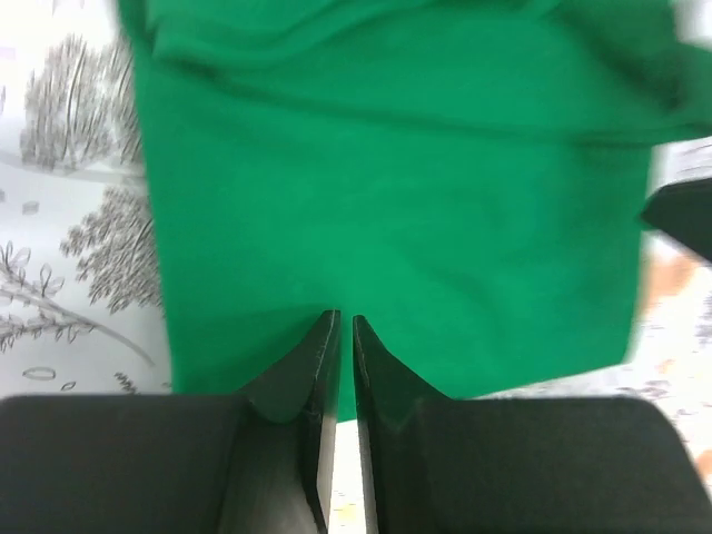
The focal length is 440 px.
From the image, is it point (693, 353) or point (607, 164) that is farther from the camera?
point (693, 353)

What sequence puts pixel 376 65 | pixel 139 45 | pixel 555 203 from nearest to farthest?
pixel 139 45
pixel 376 65
pixel 555 203

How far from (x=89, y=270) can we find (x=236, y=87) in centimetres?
7.4

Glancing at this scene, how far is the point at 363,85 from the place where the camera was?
0.482 ft

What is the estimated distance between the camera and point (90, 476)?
3.1cm

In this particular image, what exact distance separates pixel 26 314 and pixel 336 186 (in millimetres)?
107

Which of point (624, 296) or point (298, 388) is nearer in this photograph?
point (298, 388)

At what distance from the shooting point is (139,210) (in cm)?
13.9

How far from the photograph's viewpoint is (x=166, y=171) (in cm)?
13.2

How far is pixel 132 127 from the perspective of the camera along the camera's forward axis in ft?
0.434

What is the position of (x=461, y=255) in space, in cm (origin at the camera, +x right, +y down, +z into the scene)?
(4.8, -0.7, 18.2)

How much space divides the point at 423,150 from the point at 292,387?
0.370ft

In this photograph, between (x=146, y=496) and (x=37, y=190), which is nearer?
(x=146, y=496)

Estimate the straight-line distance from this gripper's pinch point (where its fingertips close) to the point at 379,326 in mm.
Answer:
31

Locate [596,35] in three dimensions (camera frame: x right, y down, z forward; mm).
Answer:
(98, -92, 169)

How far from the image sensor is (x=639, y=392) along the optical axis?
0.291 m

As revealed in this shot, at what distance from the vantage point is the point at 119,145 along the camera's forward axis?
13.2 cm

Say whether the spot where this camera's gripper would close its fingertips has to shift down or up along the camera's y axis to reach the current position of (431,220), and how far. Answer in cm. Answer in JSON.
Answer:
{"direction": "up", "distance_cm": 3.8}

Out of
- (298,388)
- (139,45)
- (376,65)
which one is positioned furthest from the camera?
(376,65)

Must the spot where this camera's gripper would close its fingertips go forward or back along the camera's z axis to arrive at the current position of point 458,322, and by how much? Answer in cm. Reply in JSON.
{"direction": "forward", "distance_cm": 4.0}

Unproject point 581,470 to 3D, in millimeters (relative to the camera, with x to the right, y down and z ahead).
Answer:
(17, 14, 31)

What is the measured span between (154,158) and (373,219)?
7.7 cm

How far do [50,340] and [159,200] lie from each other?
5.8 cm

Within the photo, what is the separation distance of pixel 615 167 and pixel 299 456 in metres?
0.211

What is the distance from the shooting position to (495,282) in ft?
0.626

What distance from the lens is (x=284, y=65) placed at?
134 millimetres

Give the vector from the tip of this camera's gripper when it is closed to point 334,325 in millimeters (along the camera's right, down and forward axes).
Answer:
(-3, 0, -8)
